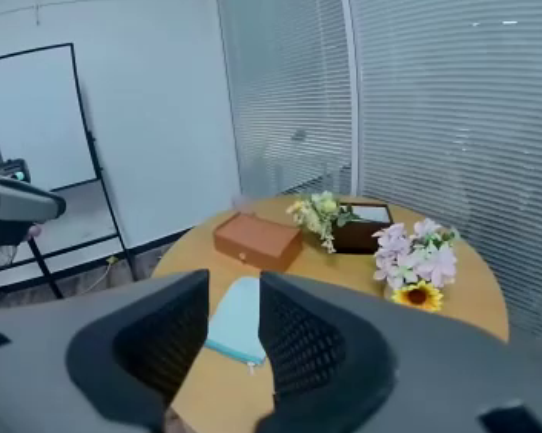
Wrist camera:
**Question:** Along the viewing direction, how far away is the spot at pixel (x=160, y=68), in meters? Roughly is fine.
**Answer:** 1.47 m

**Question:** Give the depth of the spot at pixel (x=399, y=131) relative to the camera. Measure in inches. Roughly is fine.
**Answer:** 34 in

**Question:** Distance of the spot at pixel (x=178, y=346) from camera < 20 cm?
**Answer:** yes

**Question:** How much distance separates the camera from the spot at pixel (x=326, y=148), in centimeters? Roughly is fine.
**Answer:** 119 cm

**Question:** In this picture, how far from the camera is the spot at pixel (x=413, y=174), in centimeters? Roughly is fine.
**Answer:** 89 cm

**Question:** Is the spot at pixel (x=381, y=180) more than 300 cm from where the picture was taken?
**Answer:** no

